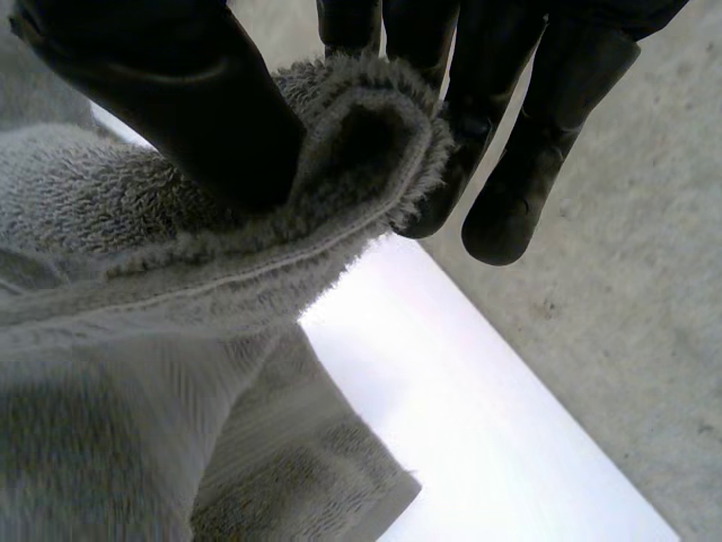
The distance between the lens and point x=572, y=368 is 55.7 centimeters.
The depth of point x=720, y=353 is 47.3 centimeters.
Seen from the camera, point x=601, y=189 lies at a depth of 52.0 centimeters.
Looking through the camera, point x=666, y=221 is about 48.8 centimeters away.
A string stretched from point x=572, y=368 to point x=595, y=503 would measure 15.2 centimeters.
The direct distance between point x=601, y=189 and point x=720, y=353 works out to 21.7 centimeters.
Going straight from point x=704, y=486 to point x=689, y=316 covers 19.1 centimeters.
